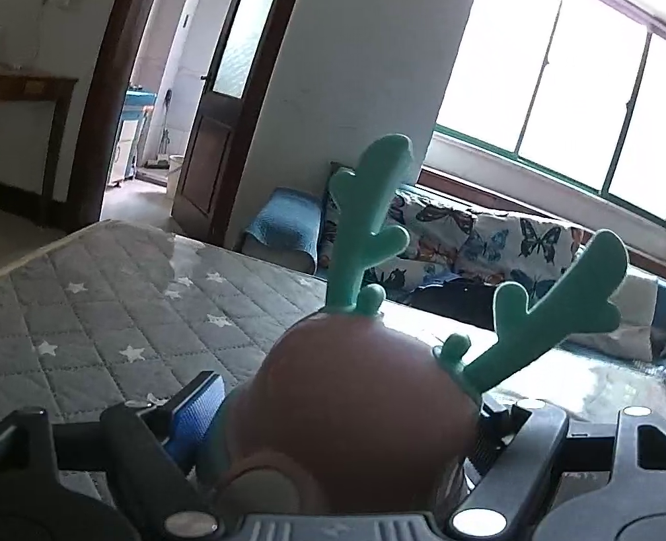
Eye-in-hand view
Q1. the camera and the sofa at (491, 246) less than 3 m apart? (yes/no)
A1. Yes.

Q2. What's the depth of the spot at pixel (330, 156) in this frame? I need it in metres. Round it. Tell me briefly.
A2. Depth: 2.3 m.

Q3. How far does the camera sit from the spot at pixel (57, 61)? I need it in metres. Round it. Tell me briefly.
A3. 2.0 m or so.

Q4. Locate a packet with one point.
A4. There isn't a packet in this view.

